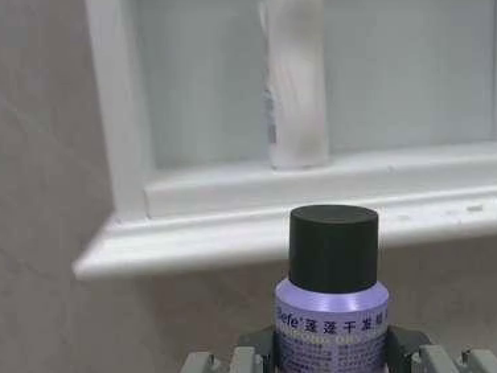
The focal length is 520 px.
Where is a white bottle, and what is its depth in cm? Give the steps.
Pixel: (294, 45)
Edges: (265, 39), (322, 37)
Size in the image = √((322 - 265)² + (39 - 37)²) = 57 px
Real size ≈ 3.3 cm
Distance from the camera = focal length × real size / size in the image = 520 × 3.3 / 57 = 30.1 cm
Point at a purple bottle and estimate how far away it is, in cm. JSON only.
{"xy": [333, 324], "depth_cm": 17.7}
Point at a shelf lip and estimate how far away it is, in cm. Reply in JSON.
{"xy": [407, 213], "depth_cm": 29.8}
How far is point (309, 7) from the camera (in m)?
0.295
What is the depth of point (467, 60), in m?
0.399
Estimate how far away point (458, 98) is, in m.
0.404
